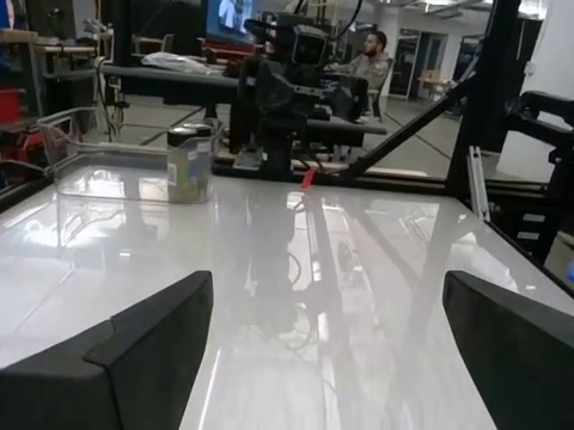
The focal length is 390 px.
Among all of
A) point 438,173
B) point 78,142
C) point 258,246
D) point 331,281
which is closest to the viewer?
point 331,281

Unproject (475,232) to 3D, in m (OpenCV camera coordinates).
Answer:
(0.299, 0.028, 0.605)

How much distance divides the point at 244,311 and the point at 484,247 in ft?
1.235

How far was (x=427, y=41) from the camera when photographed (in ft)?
12.160

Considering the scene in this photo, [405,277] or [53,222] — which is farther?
[53,222]

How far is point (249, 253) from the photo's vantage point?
47.6 cm

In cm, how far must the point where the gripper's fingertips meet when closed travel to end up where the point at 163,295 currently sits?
4.6

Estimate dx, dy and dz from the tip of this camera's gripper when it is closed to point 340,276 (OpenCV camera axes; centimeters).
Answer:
(4.9, 5.1, 33.6)

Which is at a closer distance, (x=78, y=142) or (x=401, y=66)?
(x=78, y=142)

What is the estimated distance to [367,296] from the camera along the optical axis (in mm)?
411

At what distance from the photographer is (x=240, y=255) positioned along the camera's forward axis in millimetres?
471

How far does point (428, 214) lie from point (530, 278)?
0.677 ft

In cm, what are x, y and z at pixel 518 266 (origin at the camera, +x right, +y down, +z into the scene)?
(31.1, 7.0, 50.9)

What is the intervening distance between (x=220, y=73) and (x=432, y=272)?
86.3cm

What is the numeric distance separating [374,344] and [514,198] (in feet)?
2.010

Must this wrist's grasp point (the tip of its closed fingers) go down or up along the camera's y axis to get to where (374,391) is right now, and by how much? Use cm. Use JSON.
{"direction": "down", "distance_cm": 11.6}

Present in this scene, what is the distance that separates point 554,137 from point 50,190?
2.979ft

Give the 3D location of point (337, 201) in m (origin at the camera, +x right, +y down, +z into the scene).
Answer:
(0.089, -0.024, 0.674)

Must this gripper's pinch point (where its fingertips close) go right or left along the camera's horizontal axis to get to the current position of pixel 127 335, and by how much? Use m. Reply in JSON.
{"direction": "left", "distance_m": 0.041}

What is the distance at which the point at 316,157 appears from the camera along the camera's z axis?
81.3cm

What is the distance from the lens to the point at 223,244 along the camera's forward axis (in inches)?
19.44

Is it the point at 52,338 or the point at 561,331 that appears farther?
the point at 52,338

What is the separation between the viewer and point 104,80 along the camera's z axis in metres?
1.099

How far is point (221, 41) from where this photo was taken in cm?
121.3

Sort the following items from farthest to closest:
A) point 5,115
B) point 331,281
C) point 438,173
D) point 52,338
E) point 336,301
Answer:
point 5,115 > point 438,173 > point 331,281 > point 336,301 > point 52,338

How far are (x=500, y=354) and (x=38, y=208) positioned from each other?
1.995ft

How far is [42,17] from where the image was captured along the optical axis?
291.3 cm
